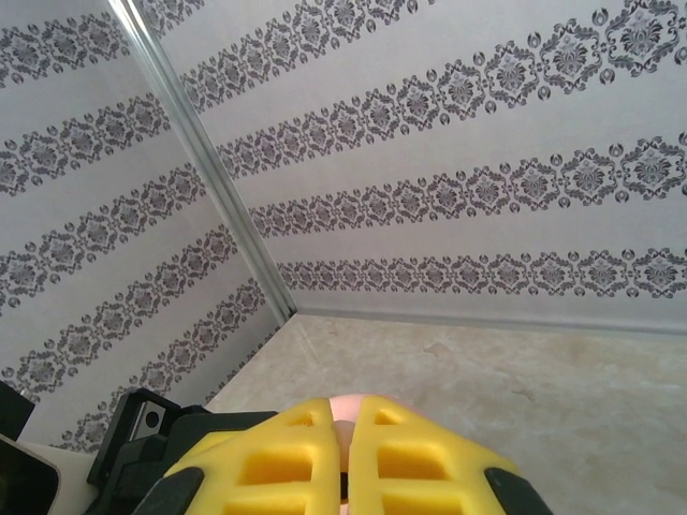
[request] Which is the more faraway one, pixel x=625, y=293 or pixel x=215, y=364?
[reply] pixel x=215, y=364
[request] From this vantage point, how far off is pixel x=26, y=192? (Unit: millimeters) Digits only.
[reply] 609
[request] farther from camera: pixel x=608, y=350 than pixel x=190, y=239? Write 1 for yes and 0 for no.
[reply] 0
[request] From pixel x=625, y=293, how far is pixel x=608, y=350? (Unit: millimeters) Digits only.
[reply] 77
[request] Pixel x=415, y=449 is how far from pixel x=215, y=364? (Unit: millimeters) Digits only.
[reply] 836
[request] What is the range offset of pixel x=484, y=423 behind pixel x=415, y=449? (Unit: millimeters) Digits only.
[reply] 425
